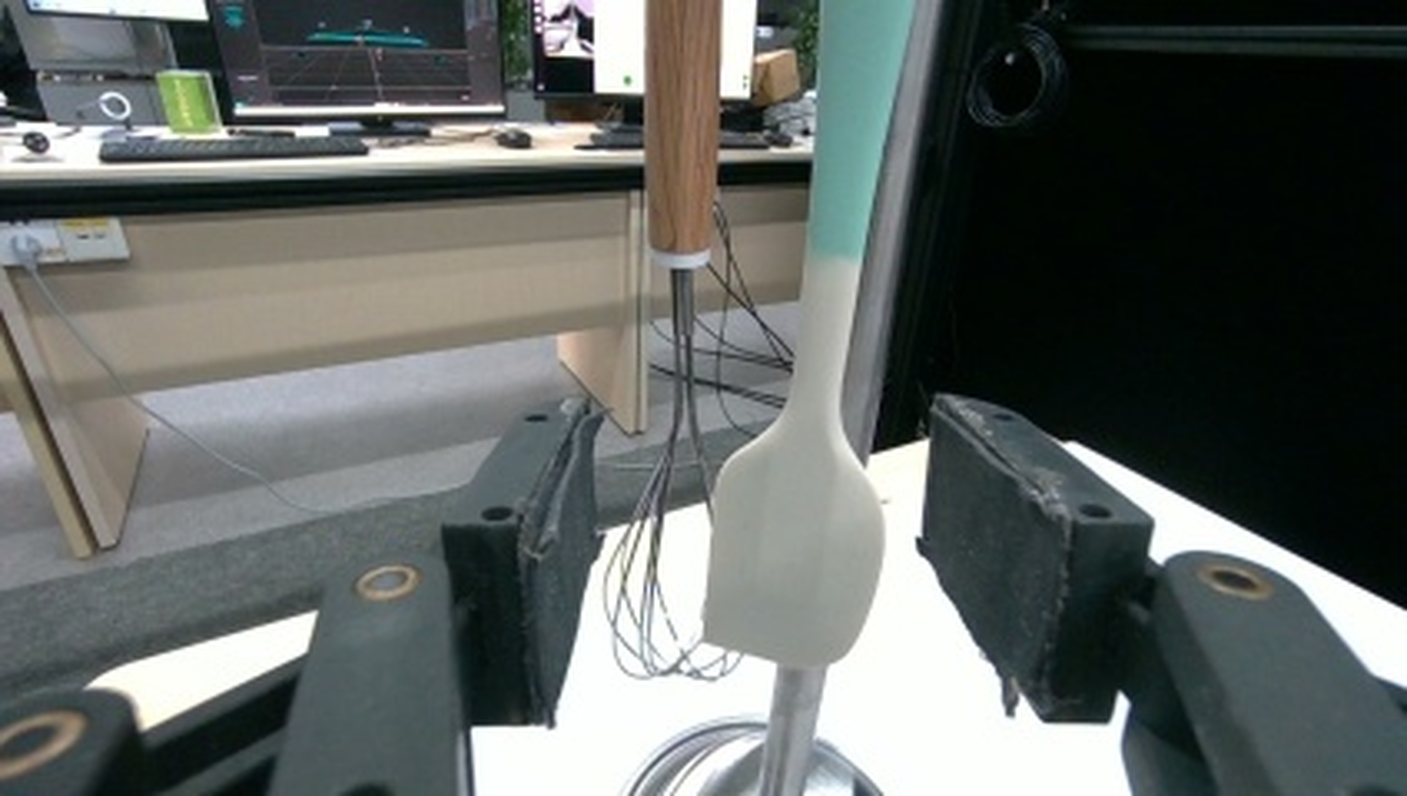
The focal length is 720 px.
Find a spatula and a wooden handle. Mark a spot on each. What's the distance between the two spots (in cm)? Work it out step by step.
Spatula: at (798, 522), depth ≈ 16.9 cm
Wooden handle: at (695, 74), depth ≈ 16.0 cm
Difference across the image ≈ 10.4 cm
Depth difference = 16.9 - 16.0 = 0.9 cm
Total distance = sqrt(difference across the image^2 + depth difference^2) = sqrt(10.4^2 + 0.9^2) = 10.4 cm
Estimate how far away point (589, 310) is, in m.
1.85
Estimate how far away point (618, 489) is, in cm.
180.0
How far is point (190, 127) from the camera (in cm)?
169.5
